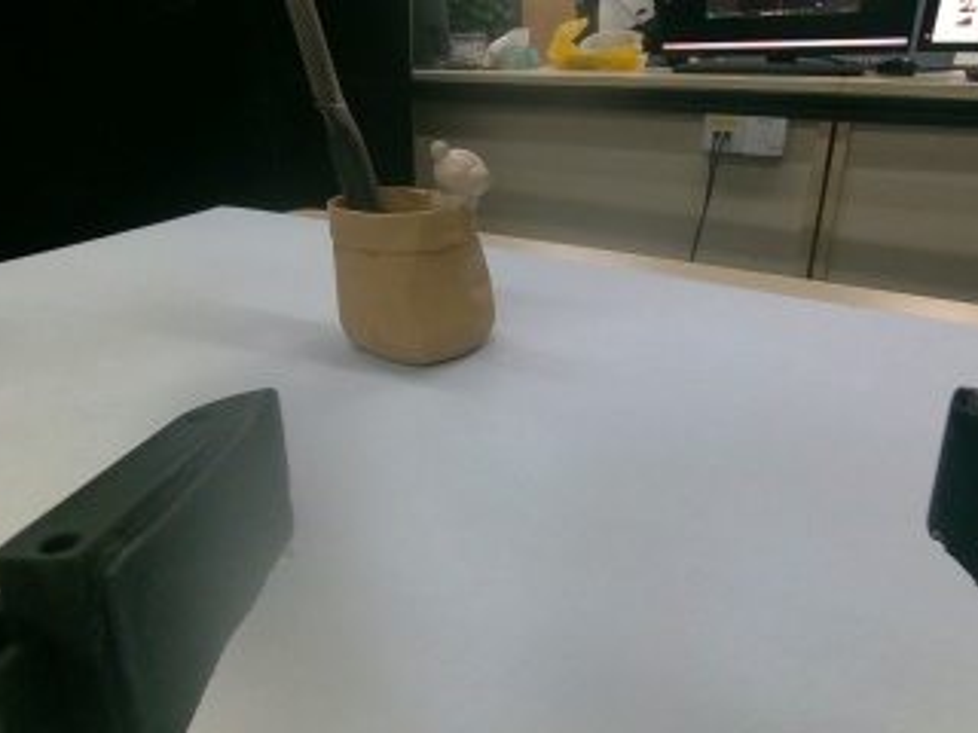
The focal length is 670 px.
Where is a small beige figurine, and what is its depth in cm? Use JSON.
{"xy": [463, 175], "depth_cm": 32.4}
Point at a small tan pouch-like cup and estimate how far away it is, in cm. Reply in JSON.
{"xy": [414, 282], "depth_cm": 32.1}
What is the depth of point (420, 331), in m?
0.329
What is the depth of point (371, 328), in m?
0.338
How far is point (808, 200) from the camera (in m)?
1.417
